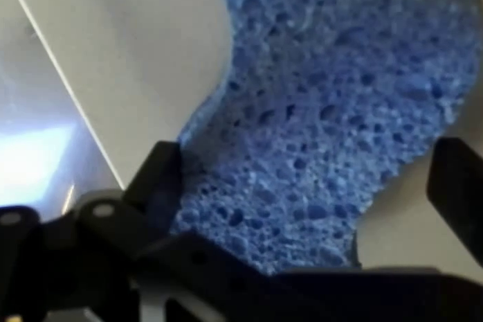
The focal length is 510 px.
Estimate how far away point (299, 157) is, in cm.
14.2
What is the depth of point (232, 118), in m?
0.14
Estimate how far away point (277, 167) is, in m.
0.14
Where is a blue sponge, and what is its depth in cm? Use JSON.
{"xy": [333, 102], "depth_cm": 13.3}
